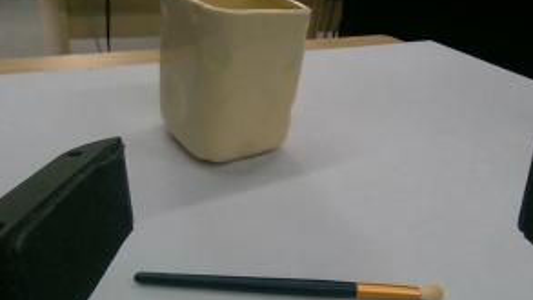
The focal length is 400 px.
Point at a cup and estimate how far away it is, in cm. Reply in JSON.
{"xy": [233, 33], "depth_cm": 23.1}
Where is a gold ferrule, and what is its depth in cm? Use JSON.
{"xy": [368, 290], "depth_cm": 20.1}
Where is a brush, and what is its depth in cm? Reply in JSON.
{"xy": [268, 286], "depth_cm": 19.6}
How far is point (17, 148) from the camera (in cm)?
26.9
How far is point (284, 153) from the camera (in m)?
0.317
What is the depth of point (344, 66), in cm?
53.4
